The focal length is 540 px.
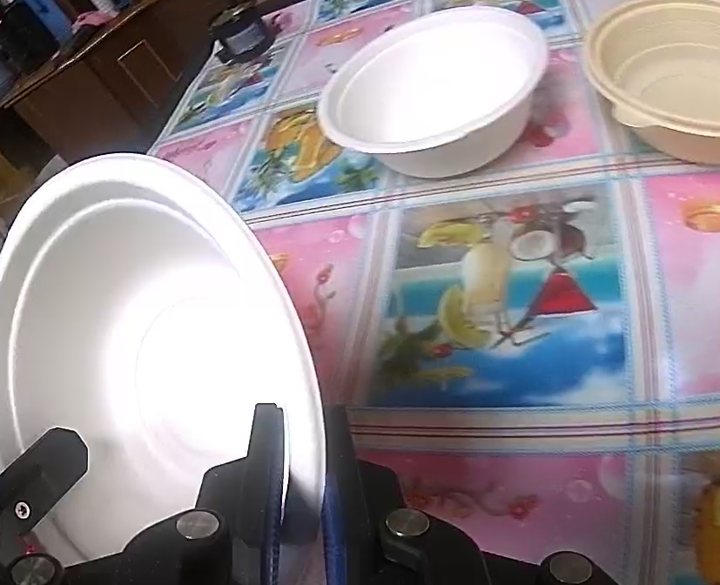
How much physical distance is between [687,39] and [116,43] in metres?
1.479

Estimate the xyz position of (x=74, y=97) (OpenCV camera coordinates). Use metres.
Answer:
(-0.862, -0.601, 1.397)

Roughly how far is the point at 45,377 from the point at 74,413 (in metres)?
0.017

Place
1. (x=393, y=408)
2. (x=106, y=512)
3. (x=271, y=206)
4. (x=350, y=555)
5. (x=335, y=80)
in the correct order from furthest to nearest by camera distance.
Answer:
1. (x=271, y=206)
2. (x=335, y=80)
3. (x=393, y=408)
4. (x=106, y=512)
5. (x=350, y=555)

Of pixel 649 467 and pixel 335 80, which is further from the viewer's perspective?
pixel 335 80

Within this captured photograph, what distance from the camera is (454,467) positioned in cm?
22.1

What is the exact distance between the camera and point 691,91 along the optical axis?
0.281m

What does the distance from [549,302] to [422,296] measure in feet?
0.222

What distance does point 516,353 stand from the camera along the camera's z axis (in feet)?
0.789

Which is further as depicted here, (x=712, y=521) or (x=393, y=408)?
(x=393, y=408)

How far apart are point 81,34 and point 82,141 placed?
0.397 meters

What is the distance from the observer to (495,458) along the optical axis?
0.216m

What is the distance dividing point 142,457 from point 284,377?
0.095 metres

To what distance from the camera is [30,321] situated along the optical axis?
0.156 metres

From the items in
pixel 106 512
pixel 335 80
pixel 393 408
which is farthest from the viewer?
pixel 335 80

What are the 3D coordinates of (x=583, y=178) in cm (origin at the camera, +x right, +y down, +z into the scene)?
(12.8, -6.3, 28.1)

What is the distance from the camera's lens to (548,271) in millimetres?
258

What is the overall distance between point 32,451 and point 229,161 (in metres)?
0.348

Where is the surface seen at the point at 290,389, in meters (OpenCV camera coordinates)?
(-0.014, 0.019, 0.105)

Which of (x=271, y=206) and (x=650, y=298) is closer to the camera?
(x=650, y=298)

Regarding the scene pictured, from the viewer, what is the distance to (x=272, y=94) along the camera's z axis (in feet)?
1.607

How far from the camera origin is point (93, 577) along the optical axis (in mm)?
67

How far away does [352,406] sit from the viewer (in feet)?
0.852
